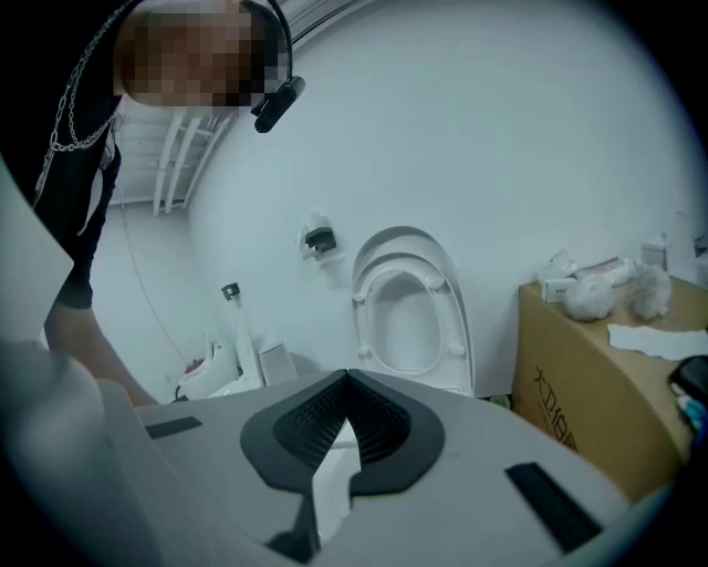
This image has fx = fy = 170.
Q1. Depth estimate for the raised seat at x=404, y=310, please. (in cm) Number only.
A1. 52.2

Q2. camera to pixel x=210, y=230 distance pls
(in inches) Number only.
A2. 54.7

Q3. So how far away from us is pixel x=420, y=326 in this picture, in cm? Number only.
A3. 49.6

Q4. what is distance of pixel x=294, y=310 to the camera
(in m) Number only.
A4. 1.045

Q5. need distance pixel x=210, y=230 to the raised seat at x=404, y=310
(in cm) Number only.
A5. 195.9

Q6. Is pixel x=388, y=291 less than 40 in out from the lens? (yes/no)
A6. yes

